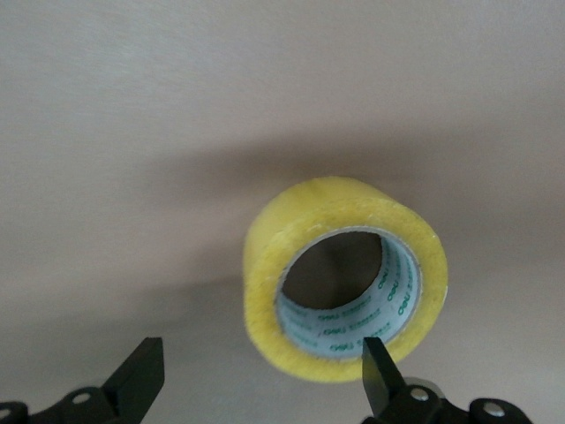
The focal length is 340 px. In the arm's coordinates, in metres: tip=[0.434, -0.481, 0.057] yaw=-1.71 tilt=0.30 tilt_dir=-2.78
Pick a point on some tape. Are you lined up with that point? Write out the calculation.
Tape: at (344, 265)
Spot straight below the gripper: (261, 331)
Error right in the picture ≈ 0.060 m
Error up in the picture ≈ 0.003 m
Picture right, in the arm's axes = (cos(yaw), sin(yaw)) = (cos(-1.71), sin(-1.71)) = (-0.139, -0.990)
Picture up, in the arm's axes = (-sin(yaw), cos(yaw)) = (0.990, -0.139)
Move = error right * picture right + error up * picture up = 0.060 * (-0.139, -0.990) + 0.003 * (0.990, -0.139) = (-0.005, -0.060) m
Target = tip + move = (0.434, -0.481) + (-0.005, -0.060) = (0.429, -0.541) m
Length of the move = sqrt((-0.005)^2 + (-0.060)^2) = 0.060 m
Lined up (within 0.02 m)? 0.060 >= 0.02, so no
